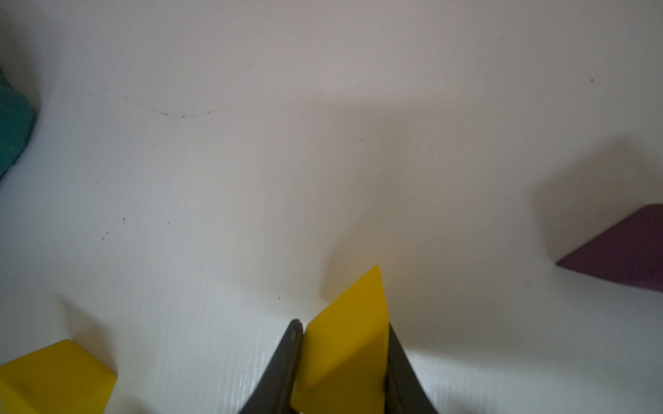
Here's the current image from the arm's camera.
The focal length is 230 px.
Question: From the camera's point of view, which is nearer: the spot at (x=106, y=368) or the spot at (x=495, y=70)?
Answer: spot at (x=495, y=70)

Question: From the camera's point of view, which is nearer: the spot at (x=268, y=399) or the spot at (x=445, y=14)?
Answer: spot at (x=268, y=399)

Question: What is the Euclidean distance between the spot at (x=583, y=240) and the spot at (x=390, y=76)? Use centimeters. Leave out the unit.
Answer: 10.6

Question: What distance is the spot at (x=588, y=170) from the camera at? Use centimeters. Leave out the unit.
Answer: 9.7

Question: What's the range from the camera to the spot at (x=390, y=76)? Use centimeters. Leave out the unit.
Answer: 11.4

